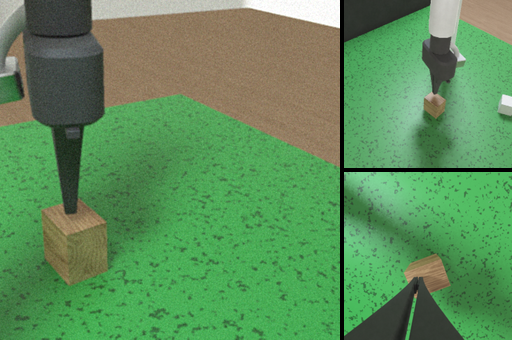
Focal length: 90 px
Input: Which is closest to the camera between the block at (429, 273) and pixel (392, 279)?
Output: The block at (429, 273).
Input: Tell me how far into the scene pixel (460, 282) sits, measured from the camera.
Output: Approximately 18.6 cm.
Input: which is nearer, pixel (399, 187) or pixel (347, 304)
Output: Pixel (399, 187).
Input: What's the distance from my viewpoint to pixel (463, 289)?
Output: Approximately 18.8 cm.
Input: What's the z-distance of pixel (390, 234) from the camera?
Output: Approximately 16.7 cm.
